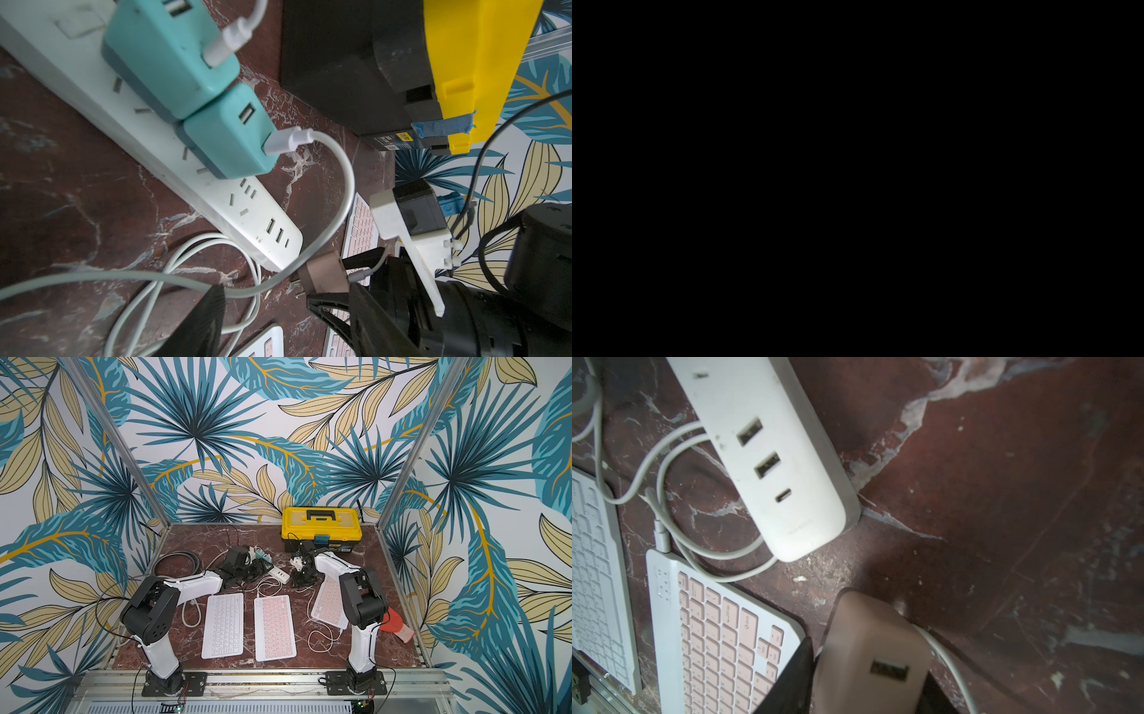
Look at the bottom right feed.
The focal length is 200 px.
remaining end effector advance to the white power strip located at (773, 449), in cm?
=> ~2 centimeters.
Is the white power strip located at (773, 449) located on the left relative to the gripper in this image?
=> Yes.
